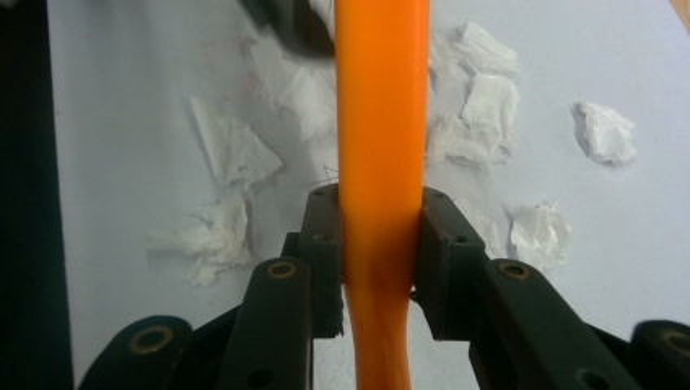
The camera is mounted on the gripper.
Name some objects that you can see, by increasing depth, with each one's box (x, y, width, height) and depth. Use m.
crumpled white tissue: [146, 192, 105, 96]; 0.189 m
crumpled white tissue: [190, 96, 93, 92]; 0.206 m
crumpled white tissue: [454, 198, 52, 62]; 0.218 m
crumpled white tissue: [511, 203, 60, 67]; 0.222 m
crumpled white tissue: [278, 63, 59, 77]; 0.227 m
crumpled white tissue: [426, 75, 93, 91]; 0.237 m
crumpled white tissue: [428, 34, 44, 83]; 0.249 m
crumpled white tissue: [456, 21, 63, 55]; 0.257 m
crumpled white tissue: [576, 102, 62, 64]; 0.259 m

